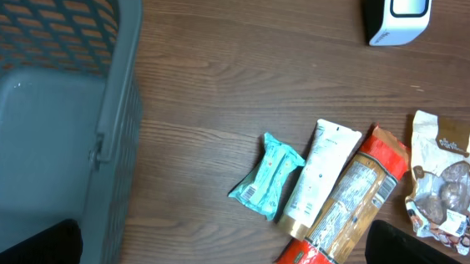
fingertips to the tube at 336,138 along approach axis - 34.9 centimetres
approach-axis distance from the fingertips to the teal packet at 256,192 - 28.6 centimetres
L/R of the teal packet at 256,192 w.r.t. gripper - right
lateral correction for the tube at 336,138 - 20.1 centimetres to the right
